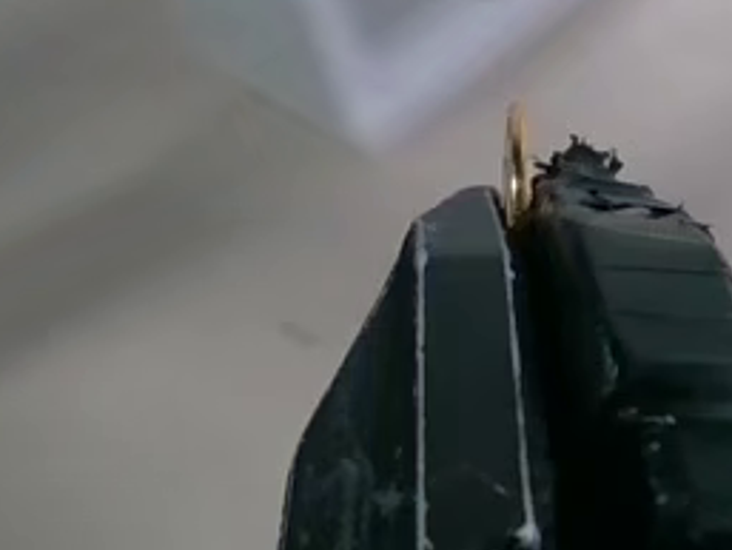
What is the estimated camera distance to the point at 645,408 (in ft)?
0.21

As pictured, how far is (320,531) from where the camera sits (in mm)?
64

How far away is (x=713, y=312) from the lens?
7.1cm

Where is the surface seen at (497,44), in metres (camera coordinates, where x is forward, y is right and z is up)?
(0.422, 0.050, 0.088)

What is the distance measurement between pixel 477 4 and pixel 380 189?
77mm

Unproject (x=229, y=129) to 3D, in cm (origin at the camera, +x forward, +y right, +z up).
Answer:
(46.4, -5.7, 6.1)

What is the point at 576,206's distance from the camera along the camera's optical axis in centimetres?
8.3

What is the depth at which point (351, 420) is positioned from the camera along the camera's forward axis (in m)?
0.07

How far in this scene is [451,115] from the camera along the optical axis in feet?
1.41

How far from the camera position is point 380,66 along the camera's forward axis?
0.39 metres

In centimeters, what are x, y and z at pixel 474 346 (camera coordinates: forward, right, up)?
(7.1, 0.7, -0.4)

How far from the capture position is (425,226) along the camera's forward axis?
0.08 metres

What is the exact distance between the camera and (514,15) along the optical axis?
0.42 metres
